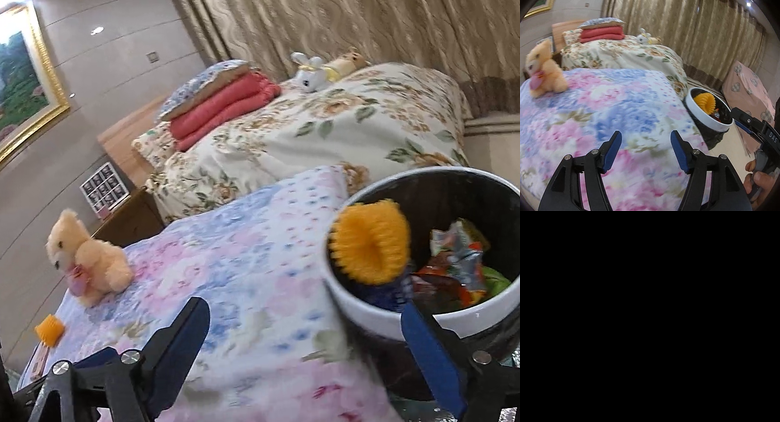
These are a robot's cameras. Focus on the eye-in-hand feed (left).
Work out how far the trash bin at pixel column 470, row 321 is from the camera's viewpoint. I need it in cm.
12.1 cm.
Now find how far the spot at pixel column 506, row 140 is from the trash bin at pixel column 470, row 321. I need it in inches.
58.3 in.
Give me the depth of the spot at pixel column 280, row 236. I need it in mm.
365 mm.
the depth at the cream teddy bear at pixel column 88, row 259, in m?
0.470 m.
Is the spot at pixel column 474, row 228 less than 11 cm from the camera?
No.
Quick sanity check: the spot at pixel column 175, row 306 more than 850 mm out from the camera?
No.
